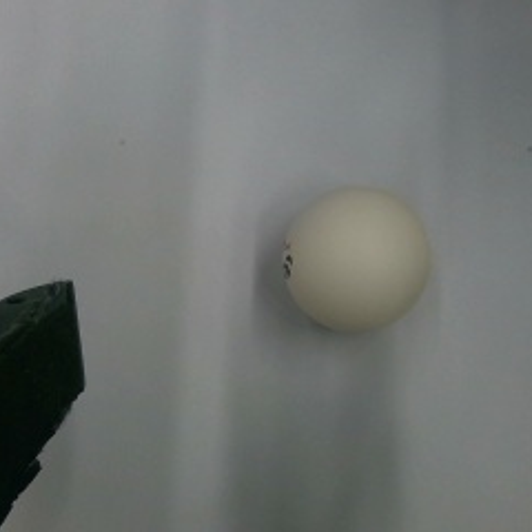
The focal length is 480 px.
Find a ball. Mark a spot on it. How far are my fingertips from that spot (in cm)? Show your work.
Where the fingertips would meet: at (313, 298), depth ≈ 11.4 cm
Ball: at (357, 258), depth ≈ 11.9 cm
Ahead = object depth − fingertip depth = 11.9 − 11.4 = 0.5 cm
Right of the fingertips ≈ 1.1 cm
Down from the fingertips ≈ -0.9 cm
Distance = √(ahead² + right² + down²) = √(0.5² + 1.1² + (-0.9)²) = 1.5 cm
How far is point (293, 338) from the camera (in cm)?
15.5
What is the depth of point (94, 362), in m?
0.157
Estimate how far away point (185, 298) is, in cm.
15.8
